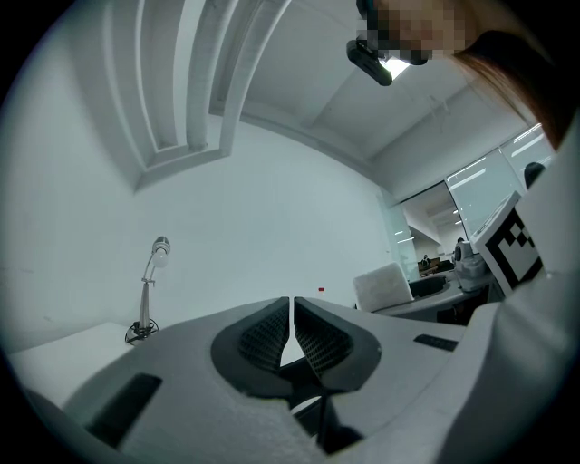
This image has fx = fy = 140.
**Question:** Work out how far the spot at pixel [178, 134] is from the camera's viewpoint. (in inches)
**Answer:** 27.8 inches.

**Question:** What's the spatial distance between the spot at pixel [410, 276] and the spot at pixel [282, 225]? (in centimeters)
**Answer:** 205.3 centimeters.

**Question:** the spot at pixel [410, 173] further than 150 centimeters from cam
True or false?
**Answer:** True.

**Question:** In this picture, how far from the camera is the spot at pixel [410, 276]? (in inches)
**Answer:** 62.2 inches.

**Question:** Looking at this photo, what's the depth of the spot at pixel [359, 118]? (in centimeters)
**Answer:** 190.2 centimeters.

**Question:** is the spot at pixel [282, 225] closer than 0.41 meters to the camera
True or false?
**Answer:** False.

